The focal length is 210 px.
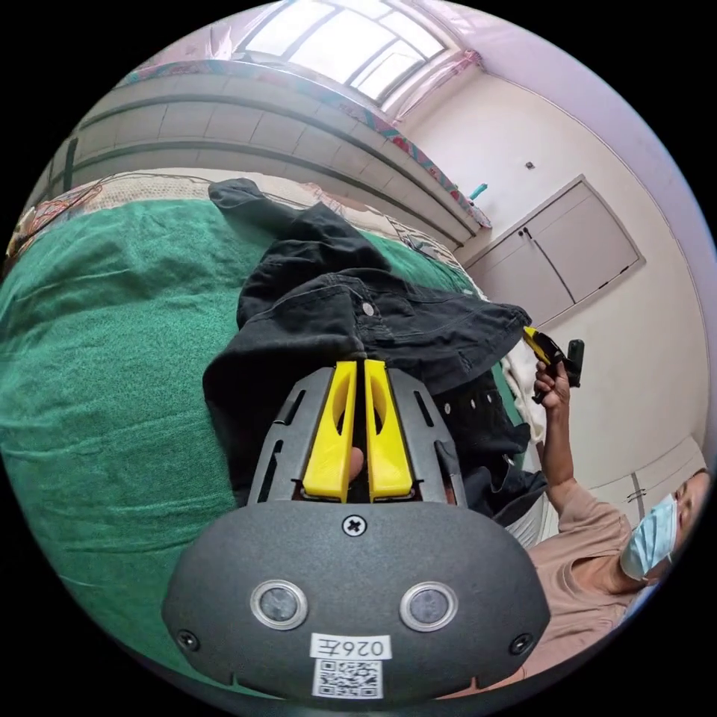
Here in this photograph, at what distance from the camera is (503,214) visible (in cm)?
157.4

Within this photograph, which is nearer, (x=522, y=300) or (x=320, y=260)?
(x=320, y=260)

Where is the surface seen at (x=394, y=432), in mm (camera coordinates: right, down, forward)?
(13, 27, 81)

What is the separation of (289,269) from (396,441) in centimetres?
20.9

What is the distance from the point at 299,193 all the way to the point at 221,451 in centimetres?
51.0

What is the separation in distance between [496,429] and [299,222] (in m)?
0.522

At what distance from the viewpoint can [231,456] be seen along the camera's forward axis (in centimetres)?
12.5

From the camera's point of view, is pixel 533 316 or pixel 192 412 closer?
pixel 192 412

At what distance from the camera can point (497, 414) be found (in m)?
0.416

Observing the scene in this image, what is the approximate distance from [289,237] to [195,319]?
0.166 metres

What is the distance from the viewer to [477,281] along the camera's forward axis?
6.592 ft

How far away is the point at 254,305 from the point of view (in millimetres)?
182

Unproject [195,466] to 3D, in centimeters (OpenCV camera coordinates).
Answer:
(-12.3, 7.4, 11.5)

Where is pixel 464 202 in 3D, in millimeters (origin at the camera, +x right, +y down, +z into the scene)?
(861, -1367, 1317)

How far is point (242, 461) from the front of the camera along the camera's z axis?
12.9 centimetres

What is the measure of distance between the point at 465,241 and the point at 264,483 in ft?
8.662

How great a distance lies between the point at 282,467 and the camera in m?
0.066

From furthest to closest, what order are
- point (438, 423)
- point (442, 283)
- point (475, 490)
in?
point (442, 283), point (475, 490), point (438, 423)

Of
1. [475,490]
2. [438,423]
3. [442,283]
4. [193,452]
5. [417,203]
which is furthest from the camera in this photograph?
[417,203]

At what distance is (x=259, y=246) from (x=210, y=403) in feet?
0.669

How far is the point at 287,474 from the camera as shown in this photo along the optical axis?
0.064 metres

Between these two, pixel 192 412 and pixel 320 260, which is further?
pixel 320 260

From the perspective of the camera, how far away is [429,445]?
7.4 cm
